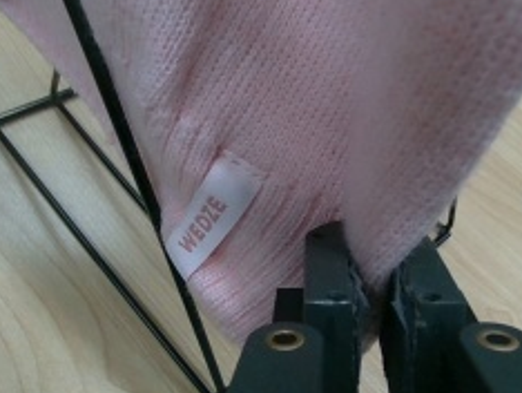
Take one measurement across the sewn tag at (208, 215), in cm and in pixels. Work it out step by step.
True span: about 1.3 cm
Endpoints: (190, 204), (230, 229)
Apparent span = sqrt((230 - 190)^2 + (229 - 204)^2) = 47 px
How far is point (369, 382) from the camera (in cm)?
22.7
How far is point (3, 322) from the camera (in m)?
0.196
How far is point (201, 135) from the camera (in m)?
0.116
